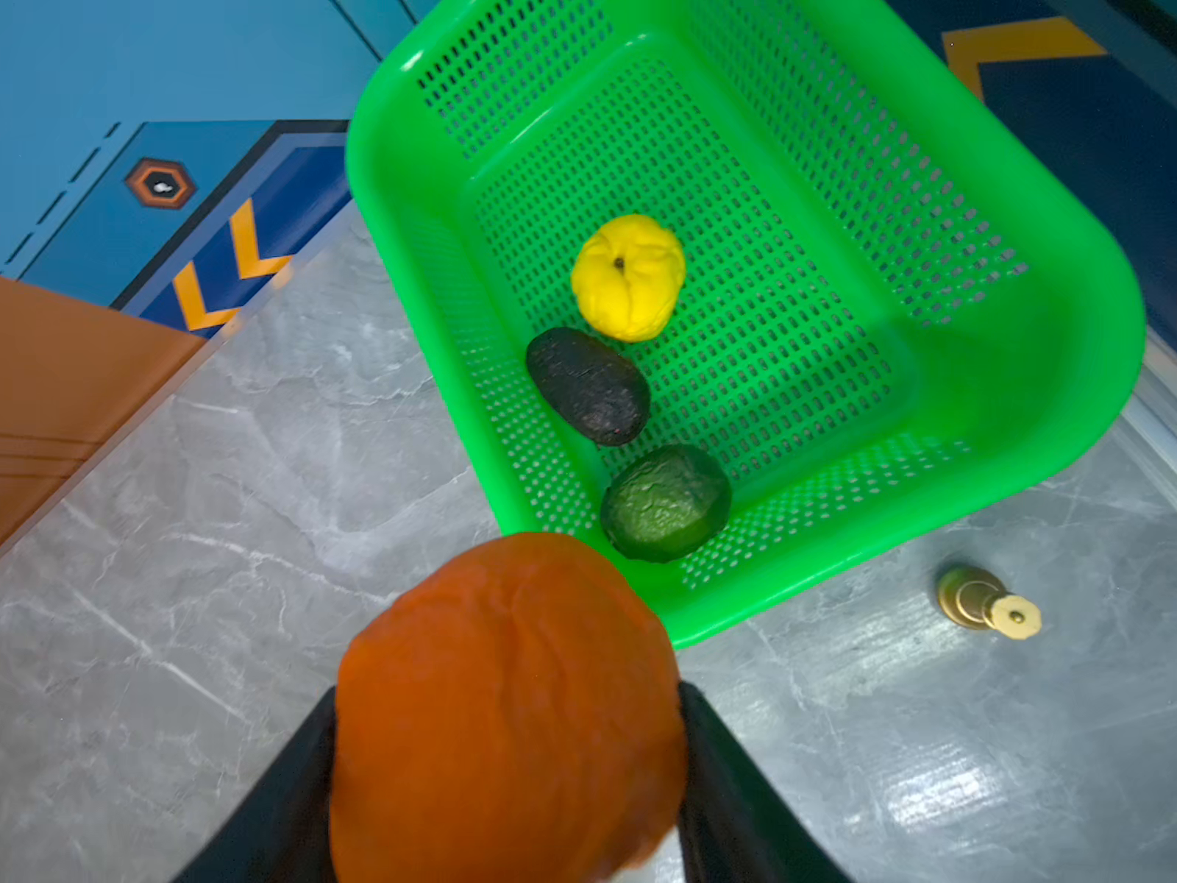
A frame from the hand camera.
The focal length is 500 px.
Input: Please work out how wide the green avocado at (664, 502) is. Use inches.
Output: approx. 2.8 in
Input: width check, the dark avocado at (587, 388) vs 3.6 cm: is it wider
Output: yes
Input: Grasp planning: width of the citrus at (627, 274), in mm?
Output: approx. 62 mm
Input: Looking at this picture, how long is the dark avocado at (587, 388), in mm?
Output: approx. 86 mm
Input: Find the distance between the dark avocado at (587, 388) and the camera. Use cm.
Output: approx. 28.9 cm
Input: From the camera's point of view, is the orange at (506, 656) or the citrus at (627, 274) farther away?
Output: the citrus
